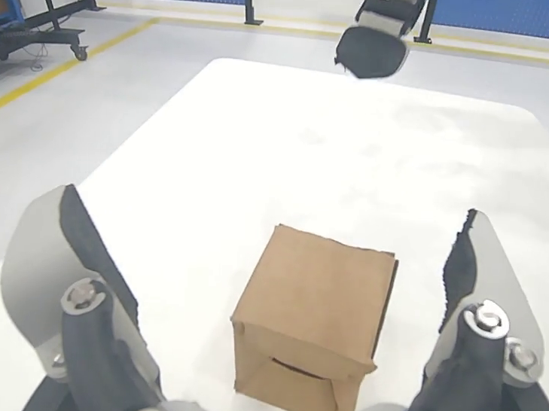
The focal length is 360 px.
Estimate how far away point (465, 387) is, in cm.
6.5
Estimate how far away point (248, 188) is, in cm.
41.1
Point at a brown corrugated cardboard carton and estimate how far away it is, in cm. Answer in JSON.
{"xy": [306, 319], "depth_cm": 18.6}
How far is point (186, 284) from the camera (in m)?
0.305
